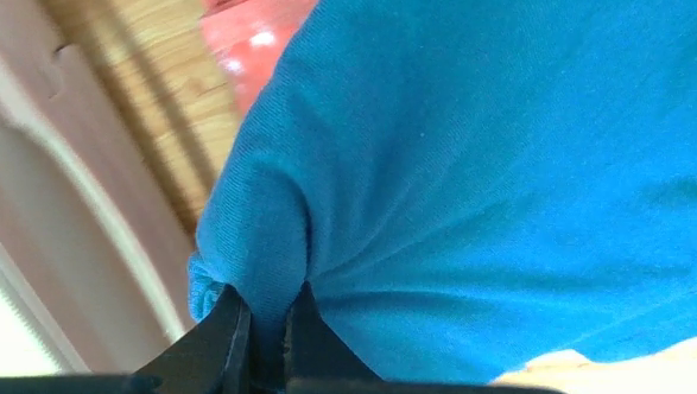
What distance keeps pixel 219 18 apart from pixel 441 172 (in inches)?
3.79

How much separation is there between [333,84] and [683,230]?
13.3cm

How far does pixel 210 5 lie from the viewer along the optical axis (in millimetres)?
186

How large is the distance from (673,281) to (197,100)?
0.208 metres

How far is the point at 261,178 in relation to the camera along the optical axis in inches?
4.95

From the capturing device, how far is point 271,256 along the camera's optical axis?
0.119 meters

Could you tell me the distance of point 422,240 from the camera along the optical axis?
0.180 m

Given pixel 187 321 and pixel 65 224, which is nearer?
pixel 65 224

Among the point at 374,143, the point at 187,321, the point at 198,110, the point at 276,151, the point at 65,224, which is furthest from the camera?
the point at 198,110

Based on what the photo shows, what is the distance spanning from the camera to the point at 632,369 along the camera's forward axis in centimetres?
24.6

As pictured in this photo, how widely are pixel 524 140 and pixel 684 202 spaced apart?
2.31 inches

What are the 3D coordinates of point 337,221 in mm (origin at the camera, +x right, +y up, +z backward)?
(-3, -7, -147)

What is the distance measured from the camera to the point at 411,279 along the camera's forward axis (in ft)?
0.589

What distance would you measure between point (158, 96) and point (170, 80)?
1.2 cm

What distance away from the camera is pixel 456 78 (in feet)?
0.555

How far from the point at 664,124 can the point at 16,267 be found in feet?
0.719

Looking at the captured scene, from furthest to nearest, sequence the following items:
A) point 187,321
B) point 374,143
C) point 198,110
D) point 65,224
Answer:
point 198,110 → point 187,321 → point 65,224 → point 374,143

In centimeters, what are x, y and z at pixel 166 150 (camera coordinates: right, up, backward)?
(-9.5, 2.5, -26.0)

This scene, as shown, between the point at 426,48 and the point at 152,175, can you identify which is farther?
the point at 152,175

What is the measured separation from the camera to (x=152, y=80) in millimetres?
243

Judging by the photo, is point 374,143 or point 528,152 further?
point 528,152

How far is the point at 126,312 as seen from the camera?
0.192 metres

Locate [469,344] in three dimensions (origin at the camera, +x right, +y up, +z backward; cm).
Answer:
(4.4, -5.4, -19.0)
